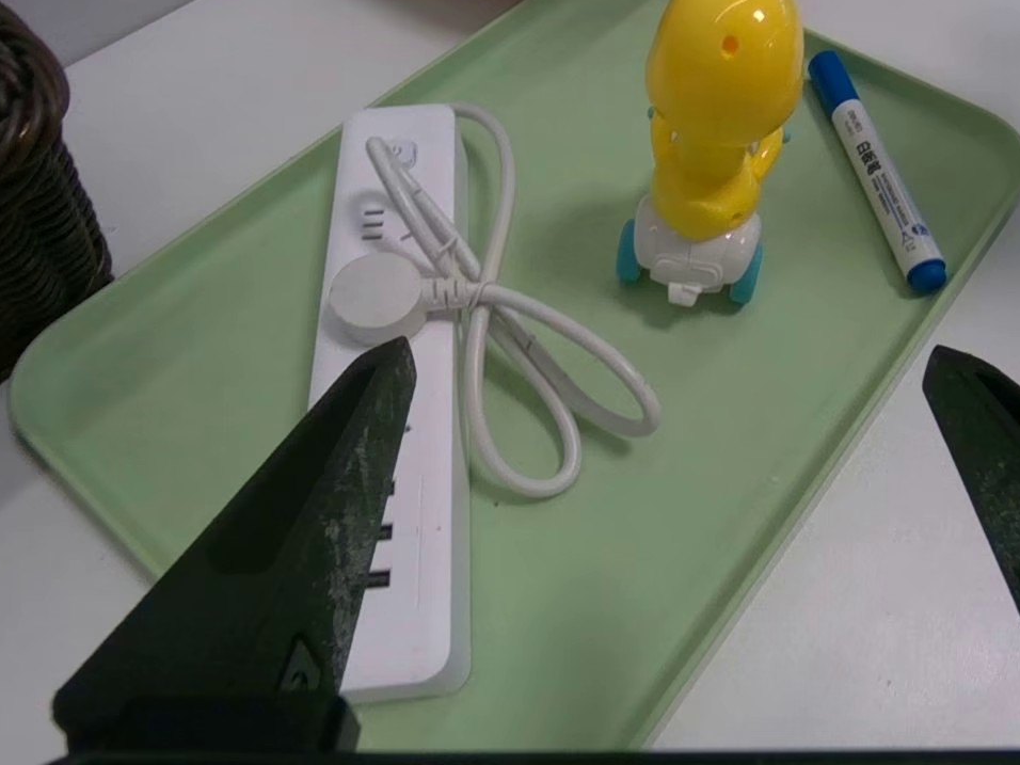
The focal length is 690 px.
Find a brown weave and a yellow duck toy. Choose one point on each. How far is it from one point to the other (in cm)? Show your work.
Brown weave: at (19, 245), depth ≈ 23.1 cm
Yellow duck toy: at (726, 59), depth ≈ 19.8 cm
Difference across the image ≈ 23.9 cm
Depth difference = 23.1 - 19.8 = 3.3 cm
Straight-line distance = √(difference across the image² + depth difference²) = √(23.9² + 3.3²) = 24.1 cm
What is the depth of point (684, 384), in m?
0.27
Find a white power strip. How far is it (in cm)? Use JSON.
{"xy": [413, 646], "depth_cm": 18.8}
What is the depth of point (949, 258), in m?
0.30
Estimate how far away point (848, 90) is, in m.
0.33
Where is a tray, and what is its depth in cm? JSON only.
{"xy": [161, 377], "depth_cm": 26.4}
